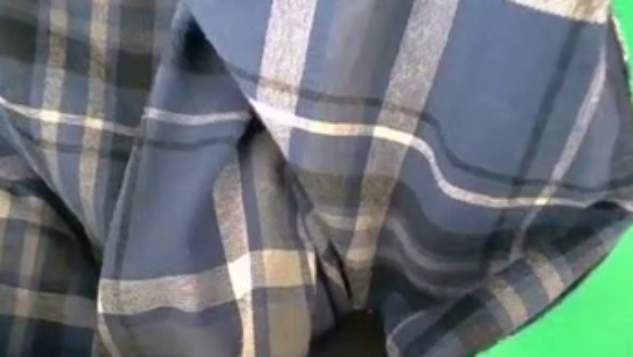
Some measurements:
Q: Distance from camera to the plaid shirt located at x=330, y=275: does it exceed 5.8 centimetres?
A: Yep
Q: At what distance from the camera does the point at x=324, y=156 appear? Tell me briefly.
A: It's about 9.6 centimetres away.
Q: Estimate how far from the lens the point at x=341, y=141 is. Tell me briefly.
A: Somewhere near 9.6 centimetres.
